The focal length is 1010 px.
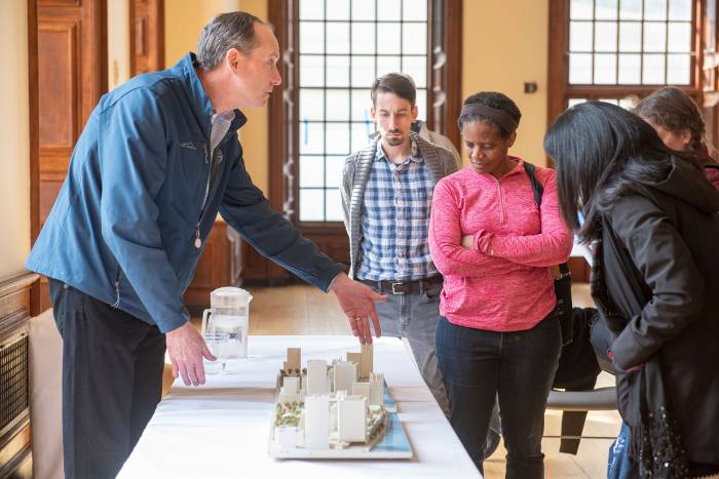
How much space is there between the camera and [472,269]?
3.08m

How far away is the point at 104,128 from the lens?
8.28 ft

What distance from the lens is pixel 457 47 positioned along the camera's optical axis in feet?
37.7

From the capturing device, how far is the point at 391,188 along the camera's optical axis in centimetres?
373

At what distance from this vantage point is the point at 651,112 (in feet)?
10.9

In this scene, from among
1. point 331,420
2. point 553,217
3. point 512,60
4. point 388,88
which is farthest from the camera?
point 512,60

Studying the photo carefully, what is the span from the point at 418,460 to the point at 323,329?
21.1ft

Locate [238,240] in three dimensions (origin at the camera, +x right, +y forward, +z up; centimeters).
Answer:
(-125, 1051, -1)

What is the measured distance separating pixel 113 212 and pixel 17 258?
1767 millimetres

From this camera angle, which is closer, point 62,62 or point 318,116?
point 62,62

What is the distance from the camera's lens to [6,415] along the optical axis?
3.54 m

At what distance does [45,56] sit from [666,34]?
8.28 metres

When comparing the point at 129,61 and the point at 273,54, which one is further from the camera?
the point at 129,61

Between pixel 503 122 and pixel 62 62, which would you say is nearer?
pixel 503 122

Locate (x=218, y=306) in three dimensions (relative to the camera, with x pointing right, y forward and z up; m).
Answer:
(-0.42, 2.98, -0.20)

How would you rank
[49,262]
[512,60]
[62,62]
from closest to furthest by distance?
[49,262], [62,62], [512,60]

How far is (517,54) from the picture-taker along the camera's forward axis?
11.5 m

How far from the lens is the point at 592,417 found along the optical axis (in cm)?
531

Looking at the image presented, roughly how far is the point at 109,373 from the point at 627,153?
1.37 metres

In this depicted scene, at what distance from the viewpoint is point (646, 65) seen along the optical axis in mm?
11797

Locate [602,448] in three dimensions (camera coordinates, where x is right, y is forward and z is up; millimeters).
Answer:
(1131, 4715, -976)

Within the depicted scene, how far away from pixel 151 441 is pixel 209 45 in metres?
1.10

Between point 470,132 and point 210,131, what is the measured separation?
866mm
